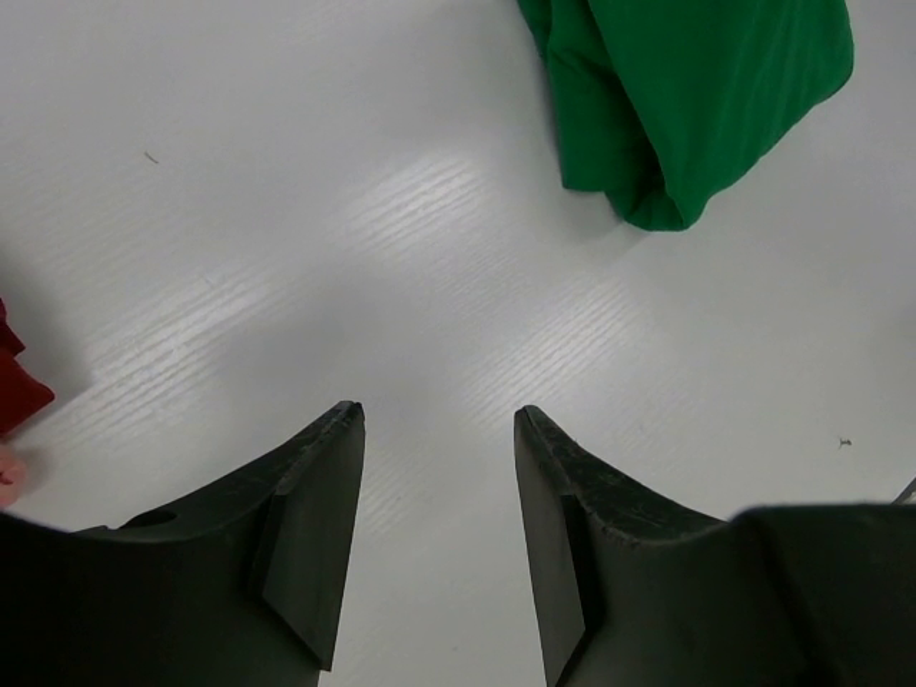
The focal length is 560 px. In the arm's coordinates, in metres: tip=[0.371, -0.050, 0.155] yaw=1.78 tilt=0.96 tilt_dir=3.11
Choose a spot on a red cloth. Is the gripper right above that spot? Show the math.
Red cloth: at (23, 397)
Where the gripper would land: (361, 391)
Gap right in the image ≈ -0.132 m
Gap up in the image ≈ 0.001 m
Image right, in the arm's axes = (cos(yaw), sin(yaw)) = (cos(1.78), sin(1.78)) = (-0.208, 0.978)
Image up, in the arm's axes = (-sin(yaw), cos(yaw)) = (-0.978, -0.208)
Move = gap right × image right + gap up × image up = -0.132 × (-0.208, 0.978) + 0.001 × (-0.978, -0.208) = (0.026, -0.129) m
Target = tip + move = (0.371, -0.050) + (0.026, -0.129) = (0.397, -0.179) m
Length of the move = √(0.026² + (-0.129)²) = 0.132 m
Lined up (within 0.02 m)? 0.132 ≥ 0.02, so no
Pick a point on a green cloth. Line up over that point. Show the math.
Green cloth: at (676, 92)
Where the gripper would land: (361, 391)
Gap right in the image ≈ 0.138 m
Gap up in the image ≈ 0.143 m
Image right, in the arm's axes = (cos(yaw), sin(yaw)) = (cos(1.78), sin(1.78)) = (-0.208, 0.978)
Image up, in the arm's axes = (-sin(yaw), cos(yaw)) = (-0.978, -0.208)
Move = gap right × image right + gap up × image up = 0.138 × (-0.208, 0.978) + 0.143 × (-0.978, -0.208) = (-0.169, 0.105) m
Target = tip + move = (0.371, -0.050) + (-0.169, 0.105) = (0.202, 0.055) m
Length of the move = √((-0.169)² + 0.105²) = 0.199 m
Lined up before the move (within 0.02 m)? 0.199 ≥ 0.02, so no
